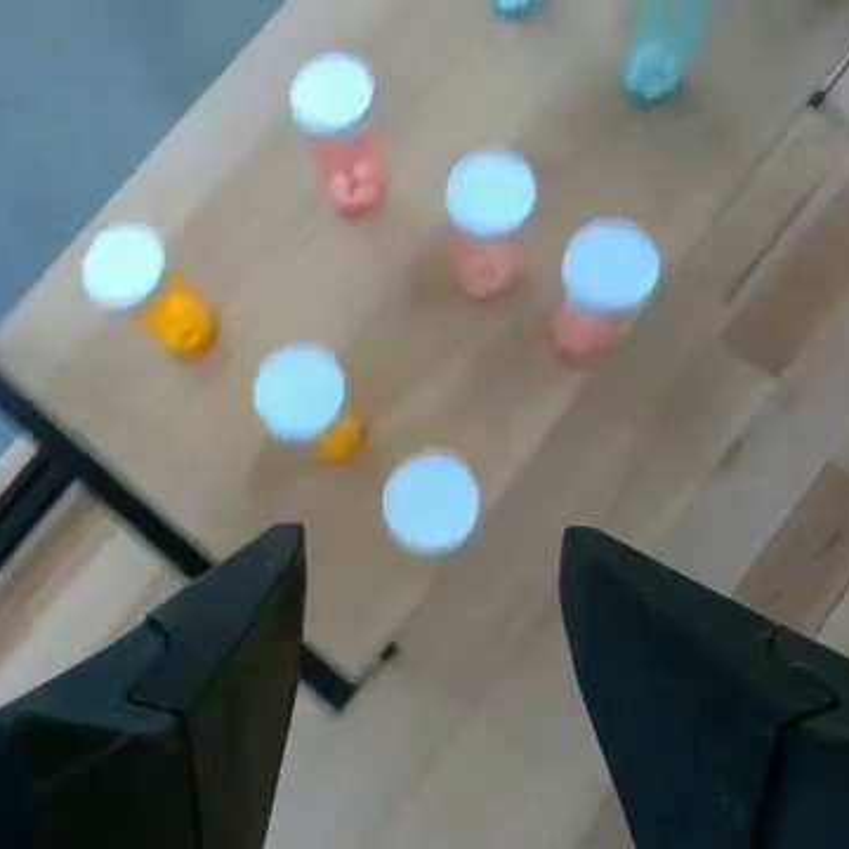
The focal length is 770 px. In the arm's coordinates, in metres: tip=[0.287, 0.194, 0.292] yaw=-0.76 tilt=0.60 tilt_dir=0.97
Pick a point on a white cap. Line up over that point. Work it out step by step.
White cap: at (432, 496)
Spot straight below the gripper: (464, 605)
Error right in the image ≈ -0.006 m
Error up in the image ≈ 0.025 m
Image right, in the arm's axes = (cos(yaw), sin(yaw)) = (cos(-0.76), sin(-0.76)) = (0.725, -0.689)
Image up, in the arm's axes = (-sin(yaw), cos(yaw)) = (0.689, 0.725)
Move = error right · image right + error up · image up = -0.006 · (0.725, -0.689) + 0.025 · (0.689, 0.725) = (0.013, 0.022) m
New position = tip + move = (0.287, 0.194) + (0.013, 0.022) = (0.300, 0.216) m
Distance to move = √(0.013² + 0.022²) = 0.026 m
Already lined up (within 0.02 m)? 0.026 ≥ 0.02, so no
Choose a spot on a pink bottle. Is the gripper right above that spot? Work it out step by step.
Pink bottle: at (333, 86)
Spot straight below the gripper: (464, 605)
Error right in the image ≈ -0.034 m
Error up in the image ≈ 0.156 m
Image right, in the arm's axes = (cos(yaw), sin(yaw)) = (cos(-0.76), sin(-0.76)) = (0.725, -0.689)
Image up, in the arm's axes = (-sin(yaw), cos(yaw)) = (0.689, 0.725)
Move = error right · image right + error up · image up = -0.034 · (0.725, -0.689) + 0.156 · (0.689, 0.725) = (0.083, 0.137) m
New position = tip + move = (0.287, 0.194) + (0.083, 0.137) = (0.370, 0.331) m
Distance to move = √(0.083² + 0.137²) = 0.160 m
Lined up (within 0.02 m)? 0.160 ≥ 0.02, so no
